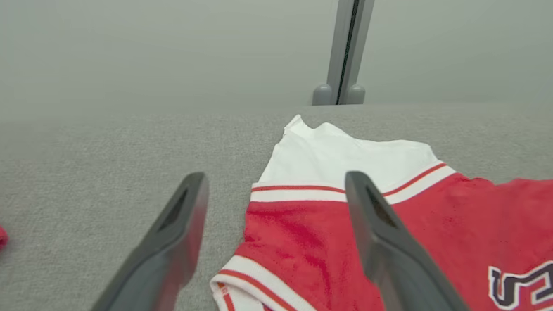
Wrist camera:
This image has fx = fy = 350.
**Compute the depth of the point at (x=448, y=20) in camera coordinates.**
68.1 centimeters

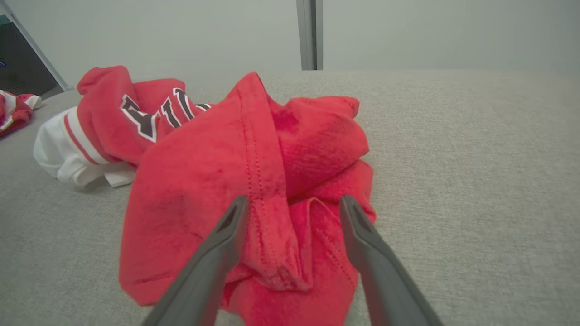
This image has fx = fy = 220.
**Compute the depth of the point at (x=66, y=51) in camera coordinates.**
78.6 centimeters

